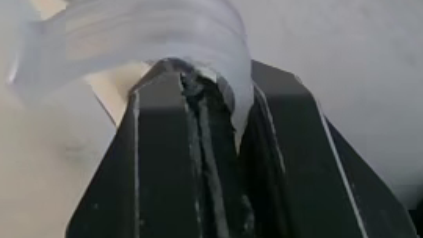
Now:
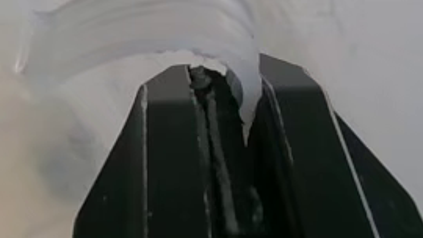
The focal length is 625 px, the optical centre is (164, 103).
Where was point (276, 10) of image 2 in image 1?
out of view
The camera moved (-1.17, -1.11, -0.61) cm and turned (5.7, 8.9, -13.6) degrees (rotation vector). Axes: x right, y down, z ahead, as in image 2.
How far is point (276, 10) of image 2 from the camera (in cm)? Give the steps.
Same point in image 1: out of view, so can't triangulate
Depth by eye ~ 65.9 cm
